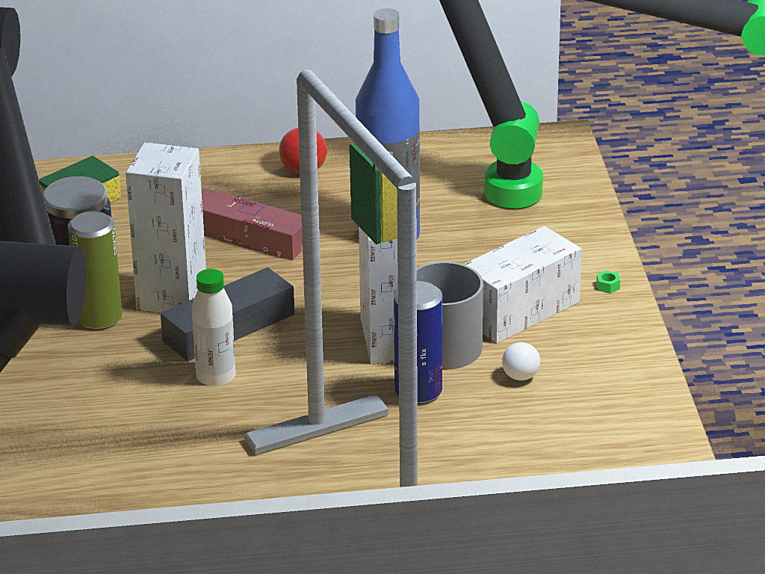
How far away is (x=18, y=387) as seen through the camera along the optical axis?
2.862 metres

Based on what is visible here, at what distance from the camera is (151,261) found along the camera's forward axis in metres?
2.941

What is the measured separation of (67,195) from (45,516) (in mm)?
474

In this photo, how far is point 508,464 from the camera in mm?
2736

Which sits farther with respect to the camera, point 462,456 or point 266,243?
point 266,243

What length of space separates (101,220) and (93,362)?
16.1 centimetres

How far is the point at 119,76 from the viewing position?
351.8 centimetres

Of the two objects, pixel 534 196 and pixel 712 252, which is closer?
pixel 534 196

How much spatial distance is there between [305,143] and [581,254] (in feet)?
1.627

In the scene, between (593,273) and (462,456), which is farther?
(593,273)

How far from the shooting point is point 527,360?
9.302ft

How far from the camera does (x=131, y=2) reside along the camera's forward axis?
3457 mm

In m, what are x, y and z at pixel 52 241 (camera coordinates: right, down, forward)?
(-0.325, -0.045, 2.510)

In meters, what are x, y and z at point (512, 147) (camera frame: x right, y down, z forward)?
(0.159, -0.170, 3.113)

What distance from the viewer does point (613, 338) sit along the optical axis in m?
2.928

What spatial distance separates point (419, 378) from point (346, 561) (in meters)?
0.586

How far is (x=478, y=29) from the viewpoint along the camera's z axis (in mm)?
3044

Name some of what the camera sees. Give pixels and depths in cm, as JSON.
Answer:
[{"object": "nut", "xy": [608, 282], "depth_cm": 299.9}, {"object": "box", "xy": [527, 282], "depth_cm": 290.9}]
